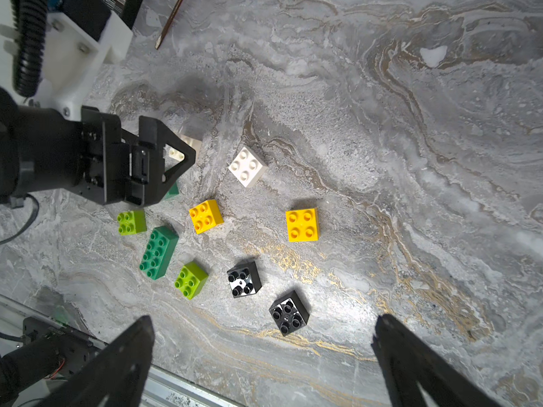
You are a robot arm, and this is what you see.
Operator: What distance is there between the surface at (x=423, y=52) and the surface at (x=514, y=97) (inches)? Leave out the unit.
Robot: 3.3
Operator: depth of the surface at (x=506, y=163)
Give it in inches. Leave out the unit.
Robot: 7.9
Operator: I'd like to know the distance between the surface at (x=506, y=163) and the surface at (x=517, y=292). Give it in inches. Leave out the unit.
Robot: 4.1
